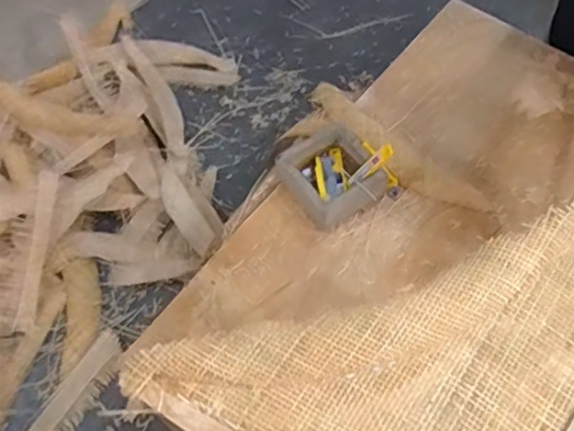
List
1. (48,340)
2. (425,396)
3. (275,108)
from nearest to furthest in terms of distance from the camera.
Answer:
1. (425,396)
2. (48,340)
3. (275,108)

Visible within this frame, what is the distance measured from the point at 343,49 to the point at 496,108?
0.778m

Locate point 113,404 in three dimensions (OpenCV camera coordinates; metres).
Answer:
(-0.419, 0.458, 1.459)

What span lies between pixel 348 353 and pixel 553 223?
25.0 centimetres

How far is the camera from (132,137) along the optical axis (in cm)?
168.1

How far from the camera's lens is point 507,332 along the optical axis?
0.578 metres

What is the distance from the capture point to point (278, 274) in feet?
3.792

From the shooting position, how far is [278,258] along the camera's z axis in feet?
3.853

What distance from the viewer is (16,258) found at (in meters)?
1.565

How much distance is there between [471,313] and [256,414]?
9.22 inches

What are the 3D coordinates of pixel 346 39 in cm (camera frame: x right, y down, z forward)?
(20.5, -60.3, 202.0)

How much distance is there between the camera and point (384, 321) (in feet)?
1.904

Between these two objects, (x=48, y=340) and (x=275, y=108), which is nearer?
(x=48, y=340)

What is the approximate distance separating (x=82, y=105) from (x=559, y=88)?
1379 mm

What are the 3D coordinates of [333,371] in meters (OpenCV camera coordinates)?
(0.046, 0.153, 0.578)

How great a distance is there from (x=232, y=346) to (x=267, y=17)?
169.1 centimetres

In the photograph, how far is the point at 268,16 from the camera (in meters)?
2.071

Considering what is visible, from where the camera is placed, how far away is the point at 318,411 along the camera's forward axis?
574 mm

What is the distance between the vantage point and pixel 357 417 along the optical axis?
0.567 metres

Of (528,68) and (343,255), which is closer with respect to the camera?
(343,255)

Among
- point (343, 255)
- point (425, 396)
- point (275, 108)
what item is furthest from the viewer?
point (275, 108)

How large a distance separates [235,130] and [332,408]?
1.365 m

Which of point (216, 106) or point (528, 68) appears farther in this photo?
point (216, 106)
